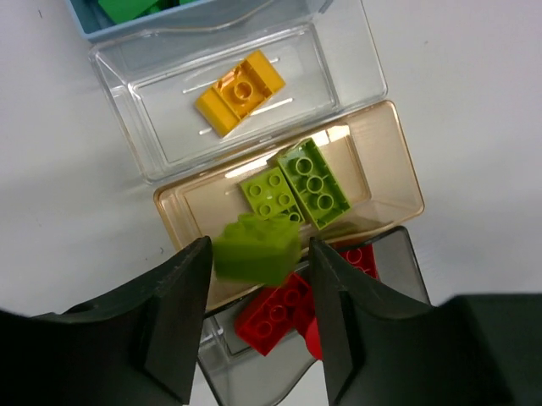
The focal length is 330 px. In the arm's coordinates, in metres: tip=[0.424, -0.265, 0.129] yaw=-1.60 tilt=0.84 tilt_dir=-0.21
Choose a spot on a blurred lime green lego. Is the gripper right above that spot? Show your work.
Blurred lime green lego: at (257, 248)
Where the gripper would land: (259, 244)
Gap right in the image: about -0.001 m
Gap up in the image: about -0.001 m
Image right, in the arm's axes = (cos(yaw), sin(yaw)) = (cos(-1.60), sin(-1.60)) = (-0.029, -1.000)
Image up, in the arm's axes = (-sin(yaw), cos(yaw)) = (1.000, -0.029)
Move = gap right * image right + gap up * image up = -0.001 * (-0.029, -1.000) + (-0.001) * (1.000, -0.029) = (-0.001, 0.001) m
New position = tip + move = (0.424, -0.265) + (-0.001, 0.001) = (0.423, -0.264) m
Length of the move = sqrt((-0.001)^2 + 0.001^2) = 0.001 m
Lined up (within 0.02 m)? 0.001 < 0.02, so yes
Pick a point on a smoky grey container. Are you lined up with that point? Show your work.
Smoky grey container: at (415, 271)
Where the gripper would land: (259, 244)
Gap right in the image: about 0.119 m
Gap up in the image: about -0.034 m
Image right, in the arm's axes = (cos(yaw), sin(yaw)) = (cos(-1.60), sin(-1.60)) = (-0.029, -1.000)
Image up, in the arm's axes = (-sin(yaw), cos(yaw)) = (1.000, -0.029)
Move = gap right * image right + gap up * image up = 0.119 * (-0.029, -1.000) + (-0.034) * (1.000, -0.029) = (-0.037, -0.118) m
New position = tip + move = (0.424, -0.265) + (-0.037, -0.118) = (0.387, -0.383) m
Length of the move = sqrt((-0.037)^2 + (-0.118)^2) = 0.124 m
Lined up (within 0.02 m)? 0.124 >= 0.02, so no
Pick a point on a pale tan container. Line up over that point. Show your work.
Pale tan container: at (398, 169)
Where the gripper would land: (259, 244)
Gap right in the image: about 0.109 m
Gap up in the image: about 0.037 m
Image right, in the arm's axes = (cos(yaw), sin(yaw)) = (cos(-1.60), sin(-1.60)) = (-0.029, -1.000)
Image up, in the arm's axes = (-sin(yaw), cos(yaw)) = (1.000, -0.029)
Move = gap right * image right + gap up * image up = 0.109 * (-0.029, -1.000) + 0.037 * (1.000, -0.029) = (0.034, -0.110) m
New position = tip + move = (0.424, -0.265) + (0.034, -0.110) = (0.458, -0.375) m
Length of the move = sqrt(0.034^2 + (-0.110)^2) = 0.115 m
Lined up before moving (within 0.02 m)? 0.115 >= 0.02, so no
